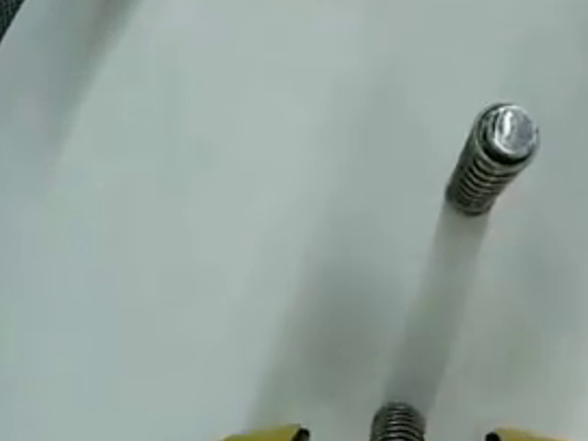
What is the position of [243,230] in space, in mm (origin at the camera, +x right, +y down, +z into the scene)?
(-17, 3, 156)

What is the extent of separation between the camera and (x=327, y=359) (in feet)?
0.47

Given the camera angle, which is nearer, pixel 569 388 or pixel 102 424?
pixel 569 388

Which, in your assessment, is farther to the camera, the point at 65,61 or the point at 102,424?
the point at 65,61

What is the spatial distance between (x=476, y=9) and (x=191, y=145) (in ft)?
0.39

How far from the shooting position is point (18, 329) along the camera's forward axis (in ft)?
0.56

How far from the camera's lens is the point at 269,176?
0.16 meters

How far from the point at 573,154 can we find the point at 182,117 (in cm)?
14.4

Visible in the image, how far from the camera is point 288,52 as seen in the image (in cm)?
16.5

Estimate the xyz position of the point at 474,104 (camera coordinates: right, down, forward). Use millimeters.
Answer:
(61, -41, 147)

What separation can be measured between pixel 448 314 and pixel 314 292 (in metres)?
0.04

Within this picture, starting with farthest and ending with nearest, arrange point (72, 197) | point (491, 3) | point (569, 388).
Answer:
point (72, 197), point (491, 3), point (569, 388)

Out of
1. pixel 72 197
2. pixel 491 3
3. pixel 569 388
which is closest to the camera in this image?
pixel 569 388

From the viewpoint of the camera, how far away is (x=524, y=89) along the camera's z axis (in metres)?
0.14

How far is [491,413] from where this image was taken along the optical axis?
12.7 cm

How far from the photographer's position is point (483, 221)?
0.457ft

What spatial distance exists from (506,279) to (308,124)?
86 mm

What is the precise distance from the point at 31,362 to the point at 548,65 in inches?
9.38

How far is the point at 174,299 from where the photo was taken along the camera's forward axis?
15.7 centimetres

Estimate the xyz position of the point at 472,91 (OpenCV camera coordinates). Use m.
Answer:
(0.061, -0.046, 0.148)

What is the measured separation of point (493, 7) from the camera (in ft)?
0.50

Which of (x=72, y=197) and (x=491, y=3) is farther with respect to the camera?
(x=72, y=197)

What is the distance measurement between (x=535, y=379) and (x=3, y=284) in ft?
0.71
